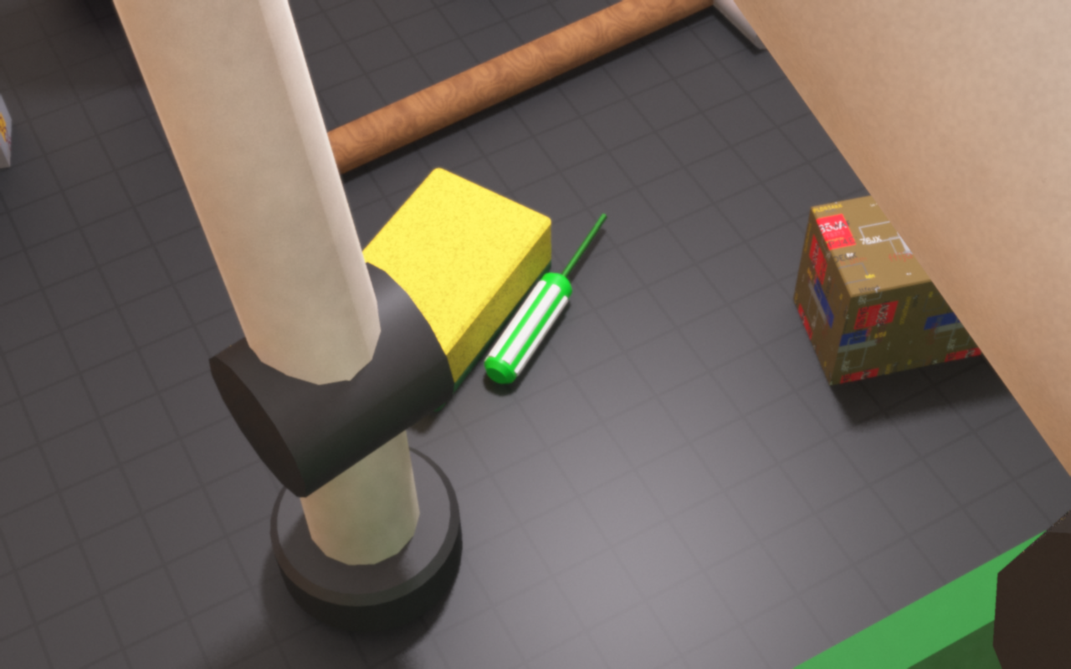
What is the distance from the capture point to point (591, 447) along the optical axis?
76.0 centimetres

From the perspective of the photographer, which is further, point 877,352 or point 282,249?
point 877,352

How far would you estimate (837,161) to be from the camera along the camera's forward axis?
0.870 metres

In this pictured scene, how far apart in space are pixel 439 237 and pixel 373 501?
0.191 m

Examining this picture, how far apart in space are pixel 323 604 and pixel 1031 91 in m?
0.562

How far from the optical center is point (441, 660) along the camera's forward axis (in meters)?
0.694

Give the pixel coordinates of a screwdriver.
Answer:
(534, 319)

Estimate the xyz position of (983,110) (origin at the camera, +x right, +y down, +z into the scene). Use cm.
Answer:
(4.9, -2.4, 16.5)

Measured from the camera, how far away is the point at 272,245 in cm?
52.2

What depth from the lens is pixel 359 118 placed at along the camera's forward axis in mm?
898

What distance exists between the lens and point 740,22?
3.012 ft

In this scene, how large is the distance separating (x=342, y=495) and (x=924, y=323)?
30.7cm

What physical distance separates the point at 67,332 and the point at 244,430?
0.234 meters

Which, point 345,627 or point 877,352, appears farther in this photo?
point 877,352

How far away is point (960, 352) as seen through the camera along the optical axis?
2.563 feet

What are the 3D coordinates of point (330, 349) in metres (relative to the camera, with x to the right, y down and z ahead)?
(-0.076, 0.005, 0.563)

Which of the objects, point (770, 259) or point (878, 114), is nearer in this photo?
point (878, 114)

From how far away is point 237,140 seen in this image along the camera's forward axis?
0.489 metres
